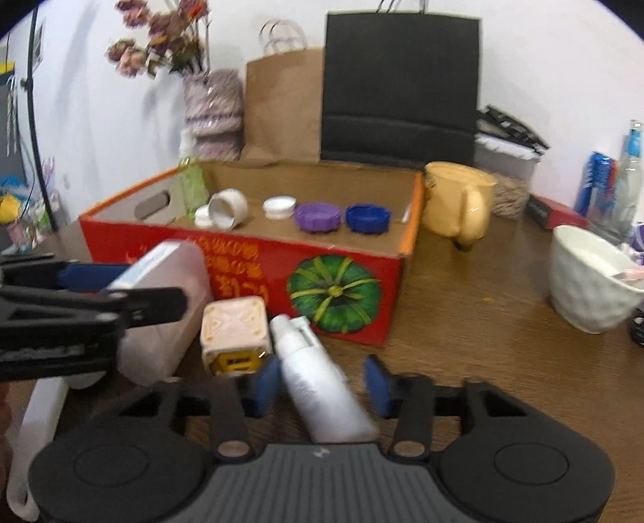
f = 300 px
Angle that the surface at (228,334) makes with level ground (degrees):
1
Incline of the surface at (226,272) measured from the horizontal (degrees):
88
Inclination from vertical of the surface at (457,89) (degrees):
2
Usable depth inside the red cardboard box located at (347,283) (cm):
7
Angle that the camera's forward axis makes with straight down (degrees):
60
